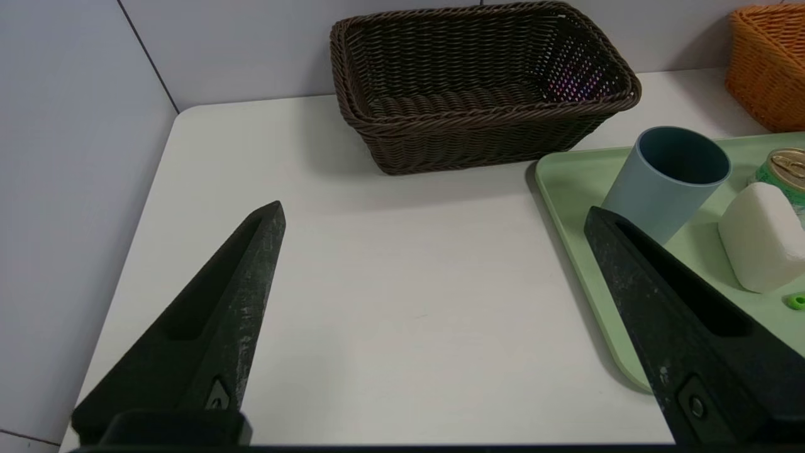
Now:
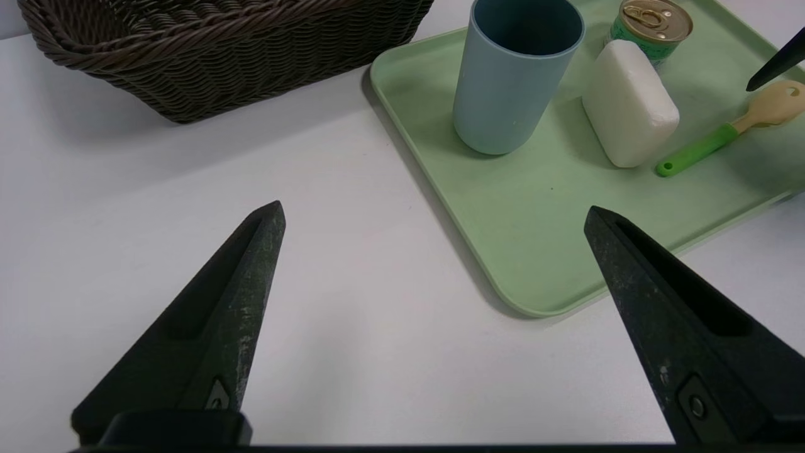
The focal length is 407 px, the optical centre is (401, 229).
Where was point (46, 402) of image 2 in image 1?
[273, 337]
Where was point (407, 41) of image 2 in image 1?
[568, 149]
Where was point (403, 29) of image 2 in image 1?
[569, 140]
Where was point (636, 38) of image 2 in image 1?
[781, 183]
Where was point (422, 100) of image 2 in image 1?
[573, 197]
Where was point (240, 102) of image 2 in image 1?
[433, 168]
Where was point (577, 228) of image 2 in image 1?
hidden
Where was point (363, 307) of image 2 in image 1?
[502, 341]
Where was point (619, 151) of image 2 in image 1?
[749, 276]
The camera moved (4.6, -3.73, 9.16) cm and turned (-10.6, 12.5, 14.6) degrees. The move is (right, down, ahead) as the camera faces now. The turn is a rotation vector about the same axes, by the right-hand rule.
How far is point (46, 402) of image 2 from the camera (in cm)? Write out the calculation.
Match in image 1: (273, 337)
Lens distortion: small
Without the rotation = (273, 337) rotated by (10.6, -12.5, -14.6) degrees = (200, 307)
Disparity in x = 200 − 46 = 154 px
Pixels from centre = 200 − 401 = -201 px
Depth = (focal length × move right − pixels from centre × move ahead) ÷ disparity = (407 × 4.6 − (-201) × 9.16) ÷ 154 = (1872.2 − (-1841.16)) ÷ 154 = 3713.36 ÷ 154 = 24.1 cm
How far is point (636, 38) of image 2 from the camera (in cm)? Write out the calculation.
Match in image 1: (781, 183)
Lens distortion: small
Without the rotation = (781, 183) rotated by (10.6, -12.5, -14.6) degrees = (628, 42)
Disparity in x = 628 − 636 = -8 px, too small to triangulate
Depth by eye ≈ 35.6 cm
